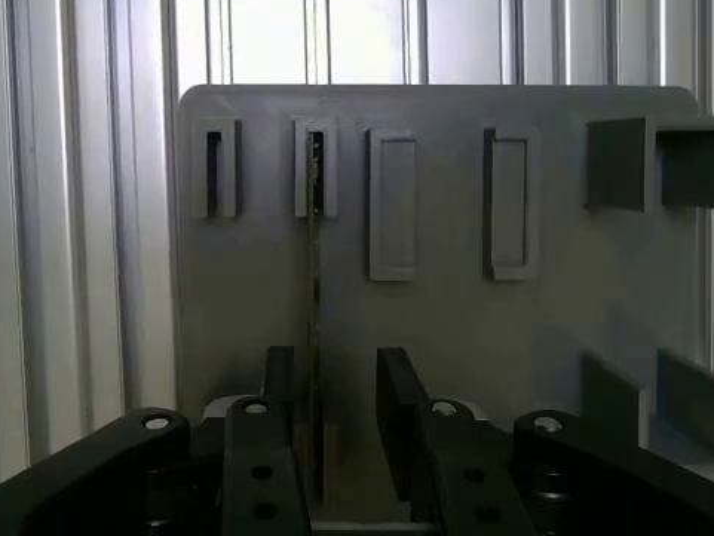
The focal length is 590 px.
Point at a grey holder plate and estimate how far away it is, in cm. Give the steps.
Location: (477, 253)
Endpoints: (178, 302), (699, 302)
Size in pixels = 699 − 178 = 521 px
Real size ≈ 21.2 cm
Distance from the camera = focal length × real size ÷ size in pixels = 590 × 21.2 ÷ 521 = 24.0 cm
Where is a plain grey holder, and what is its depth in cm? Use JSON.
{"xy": [701, 156], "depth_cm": 21.2}
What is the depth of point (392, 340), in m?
0.232
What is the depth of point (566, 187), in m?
0.231
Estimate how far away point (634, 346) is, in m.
0.235
